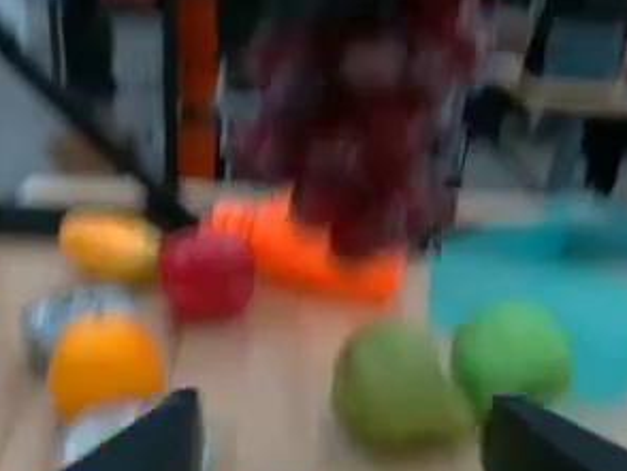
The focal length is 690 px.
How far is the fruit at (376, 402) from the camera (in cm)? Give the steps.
Physical size: about 6.9 cm
Edge pixels: (340, 423), (441, 367)
Size in the image = sqrt((441 - 340)^2 + (423 - 367)^2) = 115 px
Depth = focal length * physical size / size in the image = 690 * 6.9 / 115 = 41.4 cm
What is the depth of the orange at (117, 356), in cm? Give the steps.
Physical size: about 6.9 cm
Edge pixels: (47, 375), (159, 346)
Size in the image = sqrt((159 - 47)^2 + (375 - 346)^2) = 116 px
Depth = focal length * physical size / size in the image = 690 * 6.9 / 116 = 41.0 cm
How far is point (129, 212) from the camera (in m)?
0.717
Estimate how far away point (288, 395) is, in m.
0.482
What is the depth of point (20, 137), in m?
3.193
